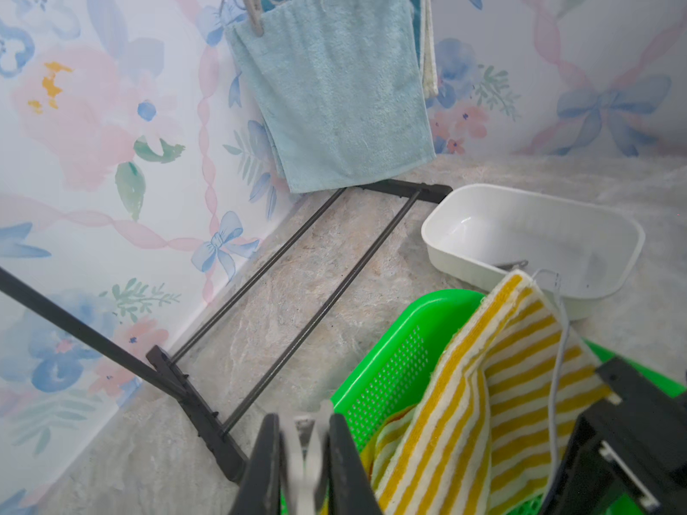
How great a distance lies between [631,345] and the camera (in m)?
0.375

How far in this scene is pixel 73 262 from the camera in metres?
0.403

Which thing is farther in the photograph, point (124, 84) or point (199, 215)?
point (199, 215)

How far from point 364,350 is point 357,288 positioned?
0.116 metres

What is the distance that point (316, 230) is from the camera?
2.195ft

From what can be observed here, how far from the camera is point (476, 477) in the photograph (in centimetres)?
26.9

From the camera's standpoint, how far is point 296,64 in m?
0.463

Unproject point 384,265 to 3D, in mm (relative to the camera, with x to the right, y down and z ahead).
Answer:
(73, 15, 545)

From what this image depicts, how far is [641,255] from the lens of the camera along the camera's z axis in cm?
44.9

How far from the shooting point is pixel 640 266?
438mm

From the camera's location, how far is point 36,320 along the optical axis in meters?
0.376

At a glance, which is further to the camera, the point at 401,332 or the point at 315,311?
the point at 315,311

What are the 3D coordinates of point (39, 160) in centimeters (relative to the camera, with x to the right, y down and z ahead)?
(-41.7, -12.5, 35.5)

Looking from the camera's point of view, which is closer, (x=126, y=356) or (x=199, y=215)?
(x=126, y=356)

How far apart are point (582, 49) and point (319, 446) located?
2.476 ft

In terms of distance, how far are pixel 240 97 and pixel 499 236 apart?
56.3 cm

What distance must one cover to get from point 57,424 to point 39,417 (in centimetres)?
3.1

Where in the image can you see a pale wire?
(556, 369)

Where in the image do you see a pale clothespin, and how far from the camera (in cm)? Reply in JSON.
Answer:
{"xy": [300, 477], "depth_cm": 6.7}
